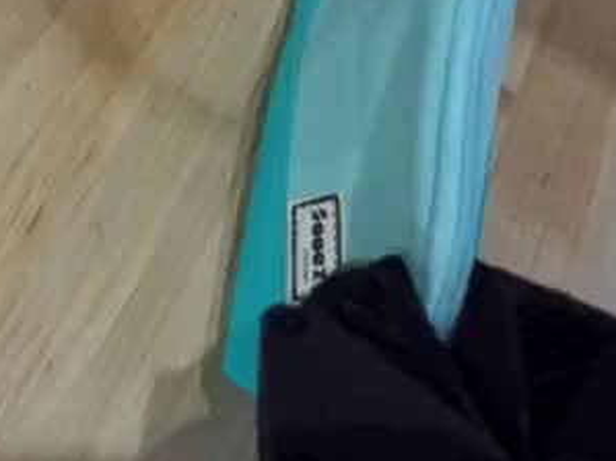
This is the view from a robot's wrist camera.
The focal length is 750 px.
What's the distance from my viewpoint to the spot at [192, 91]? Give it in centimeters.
approximately 28.5 cm
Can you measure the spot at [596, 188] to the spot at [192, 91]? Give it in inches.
approximately 7.0 in
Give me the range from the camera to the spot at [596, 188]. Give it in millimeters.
approximately 334 mm
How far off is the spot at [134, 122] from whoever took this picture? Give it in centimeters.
approximately 27.2 cm
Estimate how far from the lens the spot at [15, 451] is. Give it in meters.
approximately 0.219 m
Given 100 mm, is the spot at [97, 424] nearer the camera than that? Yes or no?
no
